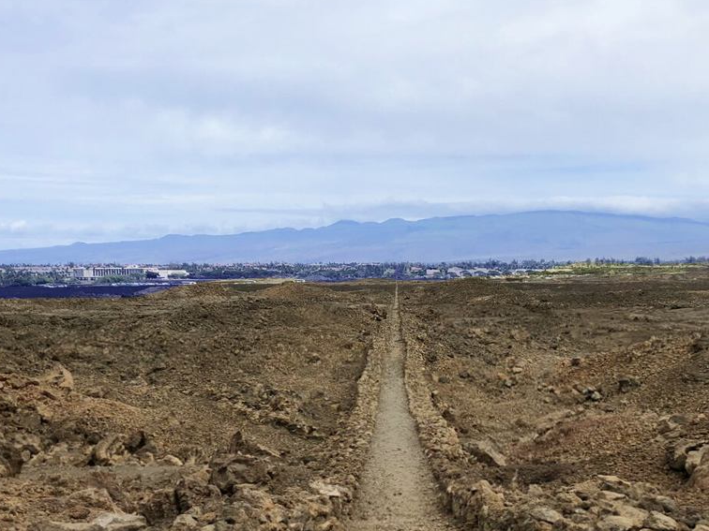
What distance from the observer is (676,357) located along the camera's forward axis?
65.1 feet

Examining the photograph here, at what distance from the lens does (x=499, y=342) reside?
31.0m

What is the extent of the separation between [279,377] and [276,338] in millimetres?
5582

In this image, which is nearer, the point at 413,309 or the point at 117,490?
the point at 117,490

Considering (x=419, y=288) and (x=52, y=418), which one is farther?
(x=419, y=288)

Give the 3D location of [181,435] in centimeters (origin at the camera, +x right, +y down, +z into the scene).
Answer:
(-412, 414, 1656)

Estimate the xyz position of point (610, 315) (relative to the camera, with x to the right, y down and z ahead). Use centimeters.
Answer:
(1667, 325, 4183)

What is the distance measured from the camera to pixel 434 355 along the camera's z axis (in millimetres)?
26626

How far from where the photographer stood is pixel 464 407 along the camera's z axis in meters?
19.5

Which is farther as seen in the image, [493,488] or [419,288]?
[419,288]

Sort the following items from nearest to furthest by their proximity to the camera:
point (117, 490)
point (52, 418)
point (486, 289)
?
point (117, 490) → point (52, 418) → point (486, 289)

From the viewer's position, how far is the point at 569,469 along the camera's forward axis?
37.6 feet

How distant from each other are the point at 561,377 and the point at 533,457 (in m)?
9.34

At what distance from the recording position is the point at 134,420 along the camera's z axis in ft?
53.9

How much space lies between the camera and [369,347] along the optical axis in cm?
2894

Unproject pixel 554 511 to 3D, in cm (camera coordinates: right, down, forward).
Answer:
(261, 322, 837)

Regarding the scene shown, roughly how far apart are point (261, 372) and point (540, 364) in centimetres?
1092

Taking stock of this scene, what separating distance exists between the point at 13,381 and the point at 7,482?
688 centimetres

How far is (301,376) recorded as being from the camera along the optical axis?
919 inches

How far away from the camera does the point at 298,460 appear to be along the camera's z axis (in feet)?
44.6

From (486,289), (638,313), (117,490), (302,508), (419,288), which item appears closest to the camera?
(302,508)

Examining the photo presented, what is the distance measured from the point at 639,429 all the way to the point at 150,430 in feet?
36.4

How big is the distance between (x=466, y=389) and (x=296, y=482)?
11647mm
